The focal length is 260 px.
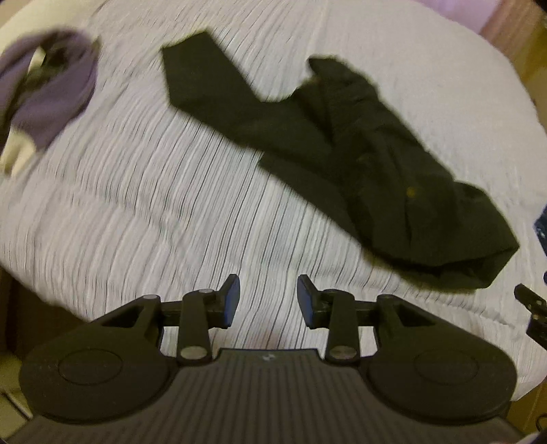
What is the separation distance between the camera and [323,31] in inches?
20.46

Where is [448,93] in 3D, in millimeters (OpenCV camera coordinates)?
(471, -339, 488)

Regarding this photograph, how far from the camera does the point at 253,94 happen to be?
416 mm

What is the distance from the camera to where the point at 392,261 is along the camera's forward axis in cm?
31.7

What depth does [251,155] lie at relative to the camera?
1.269 feet

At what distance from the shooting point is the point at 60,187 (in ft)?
1.14

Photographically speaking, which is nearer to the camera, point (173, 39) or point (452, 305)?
point (452, 305)

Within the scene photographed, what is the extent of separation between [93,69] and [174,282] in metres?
0.53

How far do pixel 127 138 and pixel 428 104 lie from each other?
0.63 m

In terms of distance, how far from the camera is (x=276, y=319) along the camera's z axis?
0.980 ft

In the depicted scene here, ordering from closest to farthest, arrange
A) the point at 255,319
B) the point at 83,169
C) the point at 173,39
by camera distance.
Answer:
the point at 255,319, the point at 83,169, the point at 173,39

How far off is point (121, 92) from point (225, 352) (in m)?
0.55

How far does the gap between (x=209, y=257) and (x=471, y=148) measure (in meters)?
0.59

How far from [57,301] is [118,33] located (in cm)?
66.8

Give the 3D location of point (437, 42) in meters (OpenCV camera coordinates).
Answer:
(0.580, -0.623, 0.574)

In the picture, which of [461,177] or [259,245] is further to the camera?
[461,177]

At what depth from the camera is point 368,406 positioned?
0.04 meters

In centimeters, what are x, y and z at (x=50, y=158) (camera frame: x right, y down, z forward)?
(-41.6, -12.4, 35.2)

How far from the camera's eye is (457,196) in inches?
10.20

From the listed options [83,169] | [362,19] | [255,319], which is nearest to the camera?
[255,319]

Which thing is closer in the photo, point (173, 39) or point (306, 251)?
point (306, 251)

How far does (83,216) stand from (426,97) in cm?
73.3

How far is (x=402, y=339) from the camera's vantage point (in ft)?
0.21
